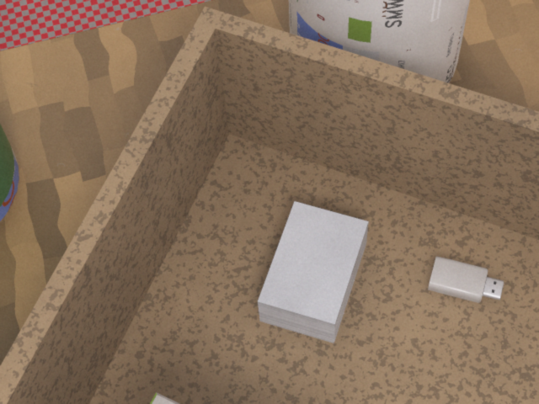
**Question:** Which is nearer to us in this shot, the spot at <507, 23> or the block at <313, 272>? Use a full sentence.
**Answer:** When the spot at <507, 23> and the block at <313, 272> are compared by distance to the camera, the closer is the block at <313, 272>.

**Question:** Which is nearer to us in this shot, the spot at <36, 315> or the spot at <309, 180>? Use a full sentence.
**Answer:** When the spot at <36, 315> and the spot at <309, 180> are compared by distance to the camera, the closer is the spot at <36, 315>.

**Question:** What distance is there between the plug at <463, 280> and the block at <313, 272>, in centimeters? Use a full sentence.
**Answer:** The Euclidean distance from the plug at <463, 280> to the block at <313, 272> measures 5.9 centimeters.

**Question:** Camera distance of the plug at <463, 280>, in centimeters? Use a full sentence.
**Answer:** The distance between the camera and the plug at <463, 280> comes out to 41.1 centimeters.

